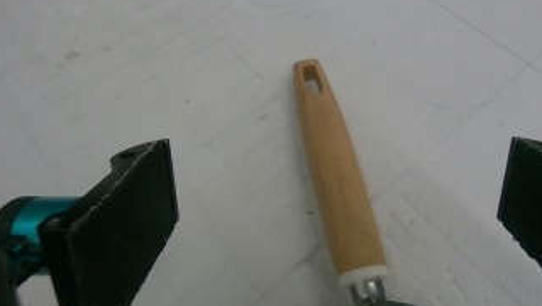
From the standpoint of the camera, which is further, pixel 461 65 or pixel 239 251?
pixel 461 65

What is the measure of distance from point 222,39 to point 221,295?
14.6 centimetres

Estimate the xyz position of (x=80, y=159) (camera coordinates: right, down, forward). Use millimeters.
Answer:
(-94, 3, 189)

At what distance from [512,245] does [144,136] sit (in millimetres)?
180

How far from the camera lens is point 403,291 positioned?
148mm

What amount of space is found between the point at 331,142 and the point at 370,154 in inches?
0.94

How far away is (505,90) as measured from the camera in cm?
19.5

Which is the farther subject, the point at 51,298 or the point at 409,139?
the point at 409,139

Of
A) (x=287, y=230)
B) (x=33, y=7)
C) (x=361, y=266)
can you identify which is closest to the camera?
(x=361, y=266)

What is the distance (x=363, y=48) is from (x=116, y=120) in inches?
5.71

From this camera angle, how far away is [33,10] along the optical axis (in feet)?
0.818

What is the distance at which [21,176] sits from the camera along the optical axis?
186mm

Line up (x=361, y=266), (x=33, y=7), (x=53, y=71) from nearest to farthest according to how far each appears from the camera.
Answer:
(x=361, y=266) → (x=53, y=71) → (x=33, y=7)

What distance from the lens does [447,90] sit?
197 mm

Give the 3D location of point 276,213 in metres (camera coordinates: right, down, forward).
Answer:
(0.003, 0.027, 0.168)

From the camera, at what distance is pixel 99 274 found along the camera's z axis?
0.068m

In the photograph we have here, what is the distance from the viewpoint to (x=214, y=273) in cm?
15.6

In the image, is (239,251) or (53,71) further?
(53,71)

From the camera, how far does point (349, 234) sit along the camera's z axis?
14.6 centimetres

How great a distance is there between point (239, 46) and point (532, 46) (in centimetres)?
17.9

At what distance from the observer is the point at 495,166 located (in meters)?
0.173

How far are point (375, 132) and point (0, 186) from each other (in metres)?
0.183

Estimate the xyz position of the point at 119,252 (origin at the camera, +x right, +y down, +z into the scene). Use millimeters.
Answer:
(-29, 19, 73)
